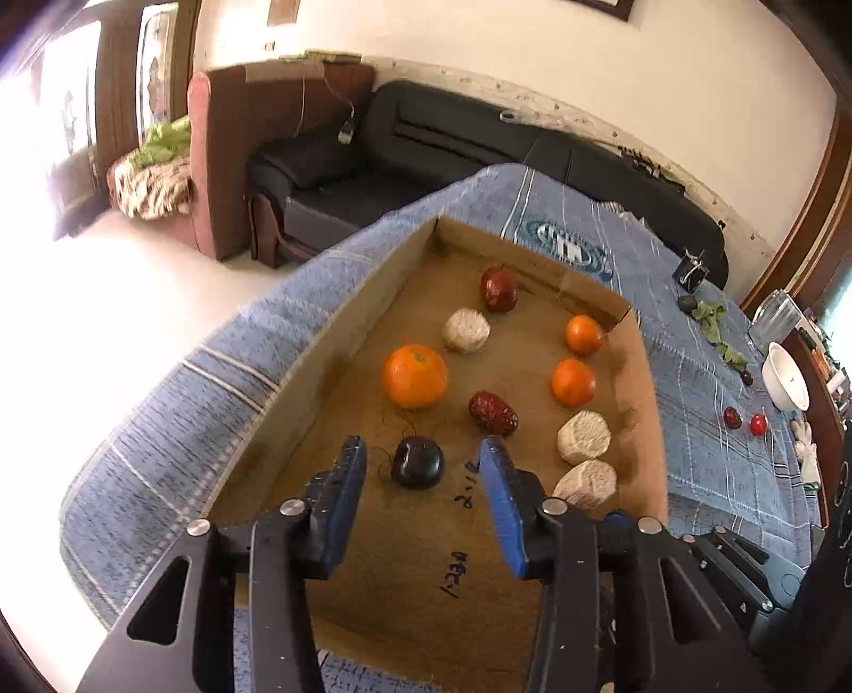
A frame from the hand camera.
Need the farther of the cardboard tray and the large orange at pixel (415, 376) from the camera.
the large orange
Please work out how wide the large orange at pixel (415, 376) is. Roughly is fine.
3 cm
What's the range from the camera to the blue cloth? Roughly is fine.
12 cm
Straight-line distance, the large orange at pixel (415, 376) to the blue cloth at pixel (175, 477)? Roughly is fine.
14 cm
